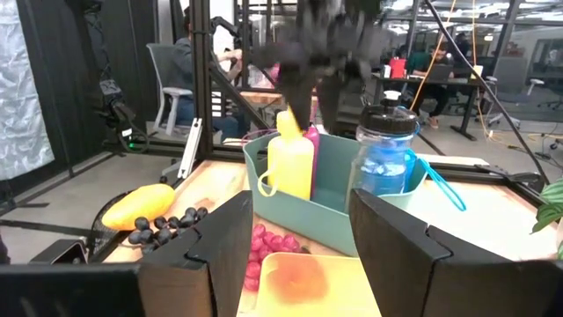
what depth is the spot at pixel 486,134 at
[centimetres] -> ~401.9 centimetres
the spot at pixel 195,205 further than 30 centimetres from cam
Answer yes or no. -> yes
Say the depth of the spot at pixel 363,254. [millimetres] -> ~93 millimetres
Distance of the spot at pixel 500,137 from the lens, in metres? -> ~3.860 metres
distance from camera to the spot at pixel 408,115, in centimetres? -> ~34.0 centimetres
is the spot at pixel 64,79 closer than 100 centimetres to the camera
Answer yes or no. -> no
